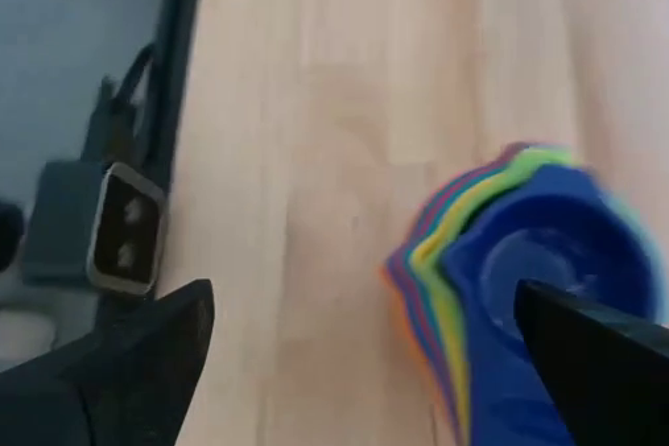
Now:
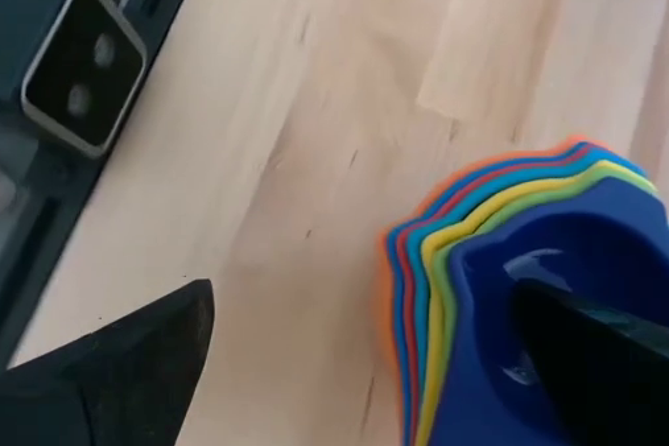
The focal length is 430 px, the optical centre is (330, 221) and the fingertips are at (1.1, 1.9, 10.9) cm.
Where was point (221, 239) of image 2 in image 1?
[266, 323]
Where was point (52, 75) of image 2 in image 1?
[105, 245]
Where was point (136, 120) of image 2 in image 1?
[170, 252]
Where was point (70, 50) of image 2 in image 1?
[112, 220]
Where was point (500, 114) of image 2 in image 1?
[462, 147]
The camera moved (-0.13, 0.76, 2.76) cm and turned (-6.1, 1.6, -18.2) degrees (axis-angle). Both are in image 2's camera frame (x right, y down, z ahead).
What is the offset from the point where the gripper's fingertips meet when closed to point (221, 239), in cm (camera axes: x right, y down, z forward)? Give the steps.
Match in image 1: (266, 323)
Lens distortion: small
Without the rotation = (266, 323) rotated by (6.1, -1.6, 18.2) degrees = (234, 250)
Parallax in x = 234 − 221 = 13 px
Pixels from centre = 234 − 330 = -96 px
Depth = (focal length × move right − pixels from centre × move ahead) ÷ parallax = (430 × (-0.13) − (-96) × 2.76) ÷ 13 = (-55.9 − (-264.96)) ÷ 13 = 209.06 ÷ 13 = 16.1 cm
Right of the camera = (x − centre x) × depth ÷ focal length = (221 − 330) × 16.1 ÷ 430 = -4.1 cm
Down from the camera = (y − centre y) × depth ÷ focal length = (239 − 221) × 16.1 ÷ 430 = 0.7 cm
From the fingertips = (right, down, depth) − fingertips = (-4.1, 0.7, 16.1) − (1.1, 1.9, 10.9) = (-5.2, -1.2, 5.2) cm
Between the fingers? no
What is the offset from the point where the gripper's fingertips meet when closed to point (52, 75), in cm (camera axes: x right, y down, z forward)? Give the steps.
Match in image 1: (105, 245)
Lens distortion: small
Without the rotation = (105, 245) rotated by (6.1, -1.6, 18.2) degrees = (99, 125)
Parallax in y = 125 − 75 = 50 px
Pixels from centre = 125 − 221 = -96 px
Depth = (focal length × move down − pixels from centre × move ahead) ÷ parallax = (430 × 0.76 − (-96) × 2.76) ÷ 50 = (326.8 − (-264.96)) ÷ 50 = 591.76 ÷ 50 = 11.8 cm
Right of the camera ≈ -7.8 cm
Down from the camera ≈ -4.1 cm
From the fingertips = (right, down, depth) − fingertips = (-7.8, -4.1, 11.8) − (1.1, 1.9, 10.9) = (-8.9, -6.0, 0.9) cm
Between the fingers? no
